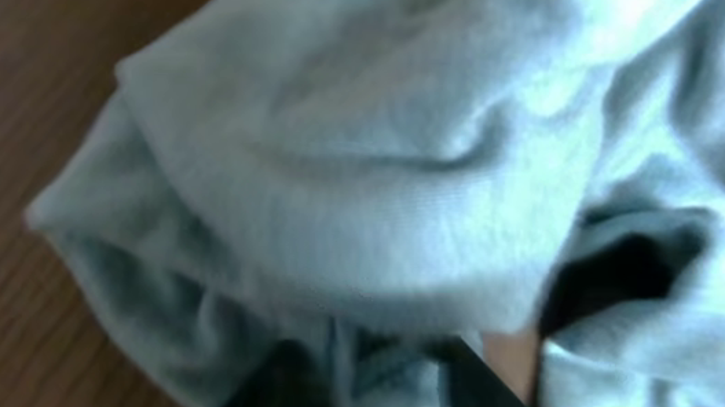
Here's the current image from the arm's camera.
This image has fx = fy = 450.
What depth does the camera see pixel (343, 303) at?
A) 0.076 metres
B) 0.121 metres
A) 0.076 metres
So how far is pixel (343, 303) from pixel (648, 318)?
A) 0.063 metres
B) 0.021 metres
C) 0.012 metres
D) 0.036 metres
A) 0.063 metres
i need the depth for pixel (432, 198)
A) 0.141 metres
B) 0.069 metres
B) 0.069 metres
Camera-to-pixel (277, 120) range?
A) 0.046 metres
B) 0.082 metres
B) 0.082 metres
